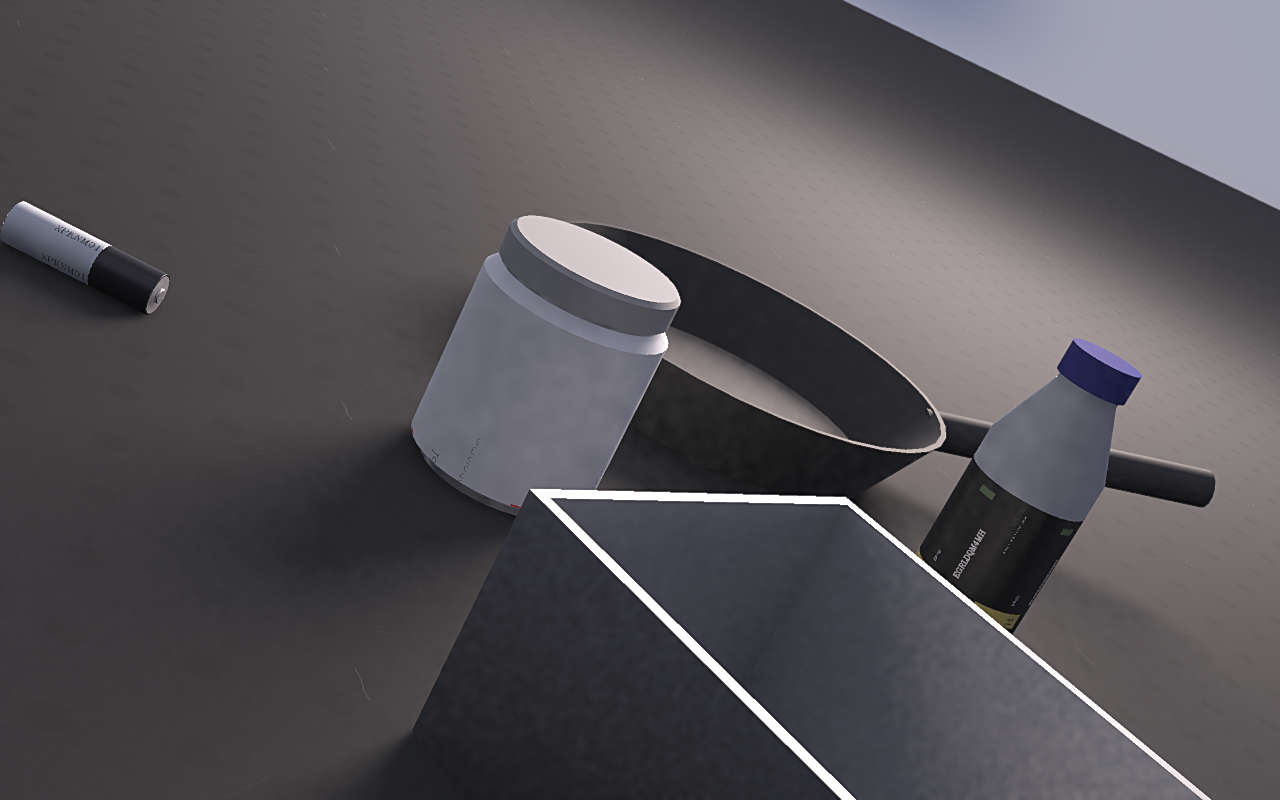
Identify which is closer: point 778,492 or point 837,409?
point 778,492

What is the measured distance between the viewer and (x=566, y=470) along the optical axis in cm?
61.5

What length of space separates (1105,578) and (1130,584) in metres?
0.02

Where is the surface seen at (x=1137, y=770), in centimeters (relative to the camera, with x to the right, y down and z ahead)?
(14.6, 10.9, 46.7)

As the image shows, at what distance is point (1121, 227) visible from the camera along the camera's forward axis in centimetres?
268.5

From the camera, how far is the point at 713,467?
2.517ft

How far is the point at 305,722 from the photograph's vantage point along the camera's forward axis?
0.44 meters

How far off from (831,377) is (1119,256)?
150.2cm

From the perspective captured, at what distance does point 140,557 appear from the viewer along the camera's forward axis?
1.574 feet

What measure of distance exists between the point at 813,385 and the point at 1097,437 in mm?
320

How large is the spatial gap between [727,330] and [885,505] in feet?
0.55

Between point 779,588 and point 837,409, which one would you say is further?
point 837,409

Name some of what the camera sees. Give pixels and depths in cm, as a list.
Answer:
- bottle (1031, 486): 62.0 cm
- jar (544, 364): 59.3 cm

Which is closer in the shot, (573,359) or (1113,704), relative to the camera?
(573,359)

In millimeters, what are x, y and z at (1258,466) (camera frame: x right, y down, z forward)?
(537, 58, 1379)

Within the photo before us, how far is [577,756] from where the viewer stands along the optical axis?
41.8cm

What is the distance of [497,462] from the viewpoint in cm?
60.7

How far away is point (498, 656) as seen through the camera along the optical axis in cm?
44.0
